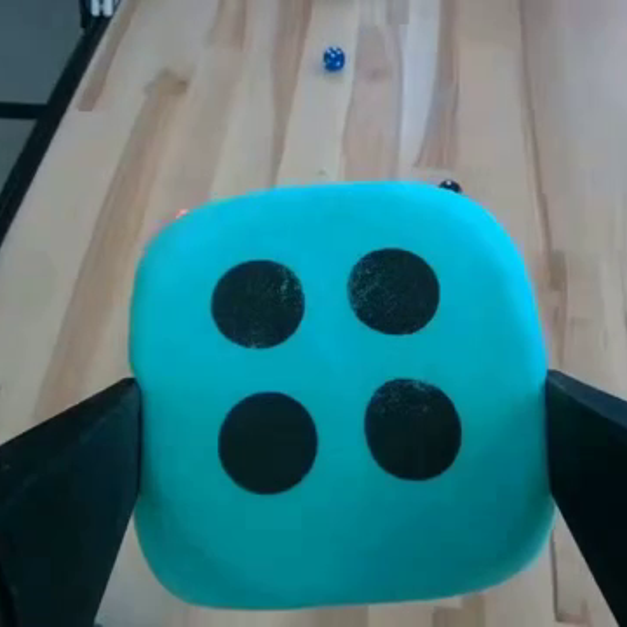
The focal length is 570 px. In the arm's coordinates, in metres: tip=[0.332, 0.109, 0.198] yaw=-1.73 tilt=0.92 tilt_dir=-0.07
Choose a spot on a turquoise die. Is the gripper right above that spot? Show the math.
Turquoise die: pixel (338, 349)
Spot straight below the gripper: (352, 406)
Gap right in the image ~ -0.002 m
Gap up in the image ~ 0.006 m
Image right, in the arm's axes = (cos(yaw), sin(yaw)) = (cos(-1.73), sin(-1.73)) = (-0.159, -0.987)
Image up, in the arm's axes = (-sin(yaw), cos(yaw)) = (0.987, -0.159)
Move = gap right * image right + gap up * image up = -0.002 * (-0.159, -0.987) + 0.006 * (0.987, -0.159) = (0.006, 0.001) m
New position = tip + move = (0.332, 0.109) + (0.006, 0.001) = (0.338, 0.110) m
Length of the move = sqrt(0.006**2 + 0.001**2) = 0.006 m
Lined up (within 0.02 m)? 0.006 < 0.02, so yes
